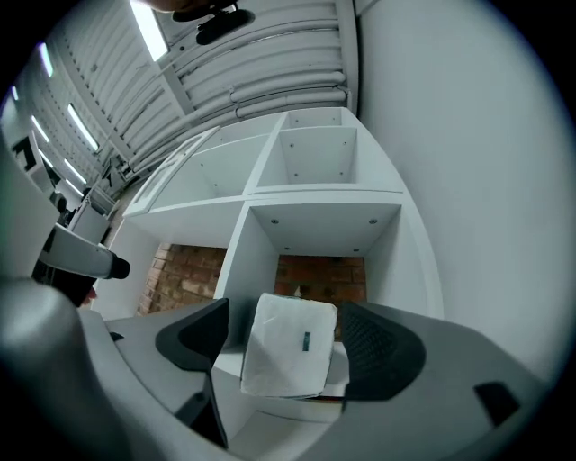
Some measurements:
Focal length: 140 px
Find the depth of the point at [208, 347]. about 5.5 cm
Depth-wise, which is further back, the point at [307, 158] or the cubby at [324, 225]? the point at [307, 158]
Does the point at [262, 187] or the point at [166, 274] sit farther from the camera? the point at [166, 274]
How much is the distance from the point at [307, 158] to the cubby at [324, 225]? about 33.5 cm
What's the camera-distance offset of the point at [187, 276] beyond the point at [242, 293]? about 32.2 cm
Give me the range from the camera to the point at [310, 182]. about 55.6 cm
